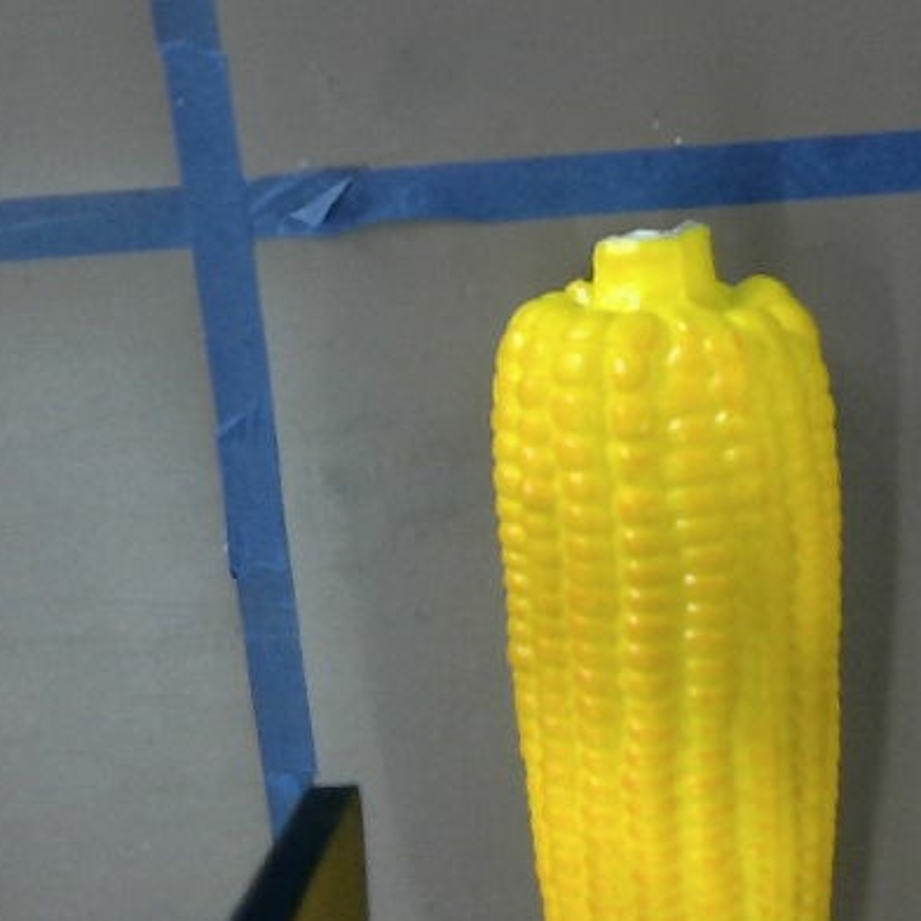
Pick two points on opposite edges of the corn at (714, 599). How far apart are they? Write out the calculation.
Actual size ≈ 4.8 cm
Opposite edges: (509, 607), (837, 595)
Size in the image = √((837 - 509)² + (607 - 595)²) = 328 px
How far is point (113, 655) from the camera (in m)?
0.19
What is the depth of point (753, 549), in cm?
14.7
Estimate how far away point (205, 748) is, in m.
0.20
